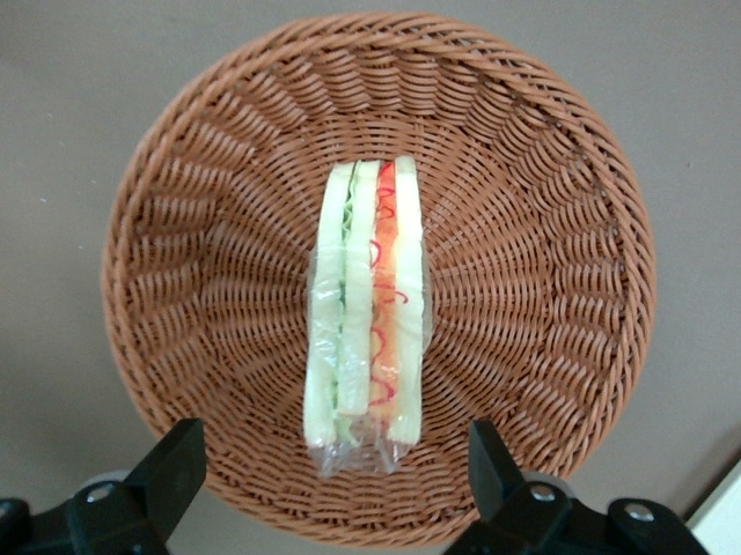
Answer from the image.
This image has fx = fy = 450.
### Sideways distance, fingertips to the basket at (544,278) in centimeters? A rough figure will do. Number only. Positive means right.
+12

### How much does the wrist need to advance for the fingertips to be even with the basket in centimeters? A rough figure will do. Number only.
12

### in my own camera frame should I move up or down so I'm pointing straight at the basket
up

